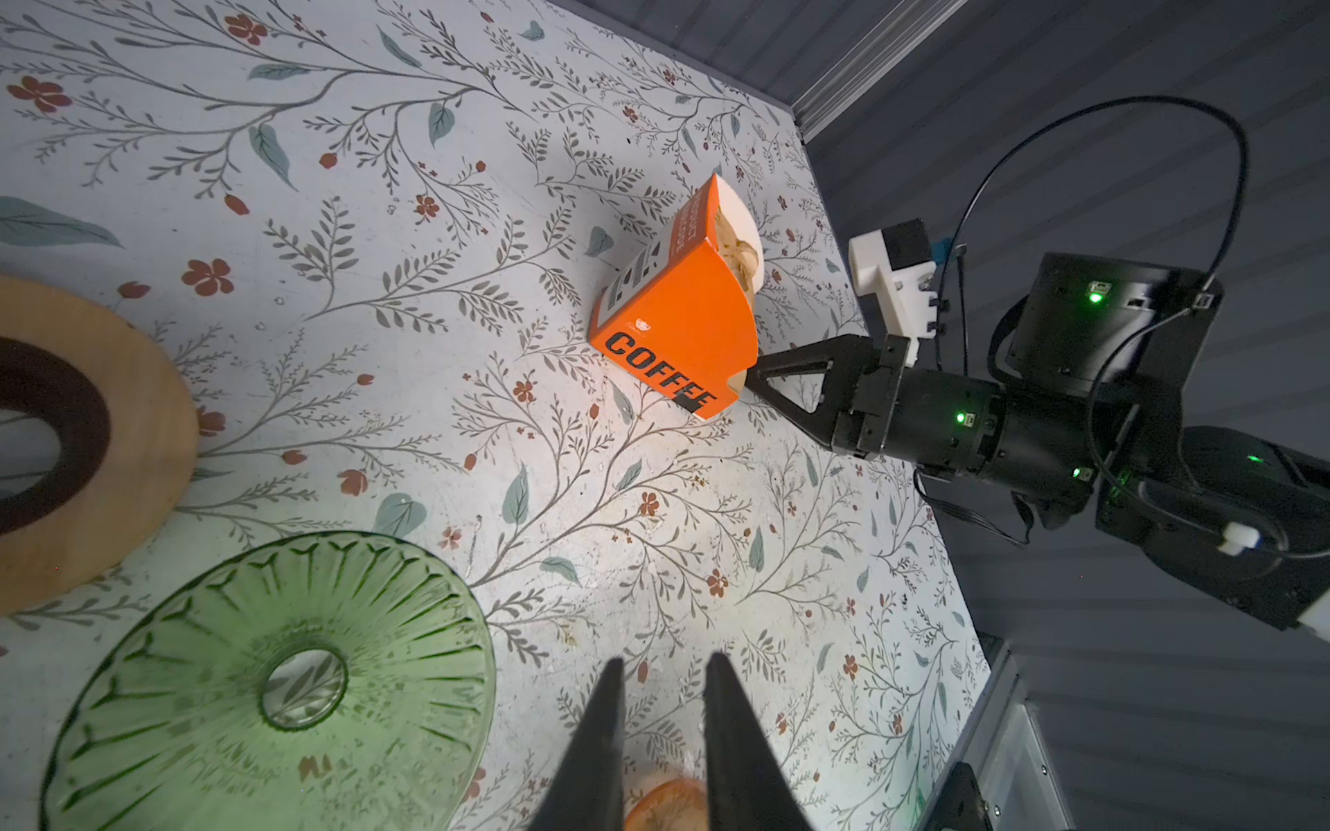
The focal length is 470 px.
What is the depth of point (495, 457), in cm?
25.7
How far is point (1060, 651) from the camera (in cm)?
56.7
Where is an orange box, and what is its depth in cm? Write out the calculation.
Pixel: (672, 318)
Edges: (639, 379), (761, 247)
Apparent size = sqrt((761 - 639)^2 + (379 - 247)^2) = 180 px
Actual size ≈ 11.3 cm
Depth = focal length * actual size / apparent size = 470 * 11.3 / 180 = 29.5 cm
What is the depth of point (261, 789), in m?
0.17
